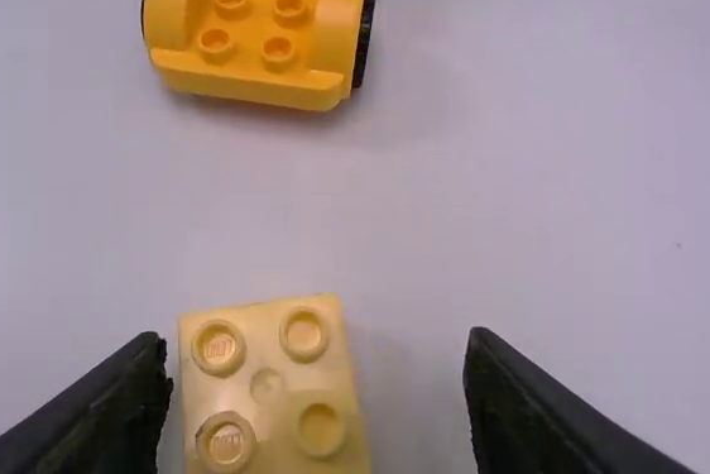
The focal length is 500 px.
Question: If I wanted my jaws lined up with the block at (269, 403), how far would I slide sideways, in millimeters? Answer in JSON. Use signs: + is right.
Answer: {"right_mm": -8}

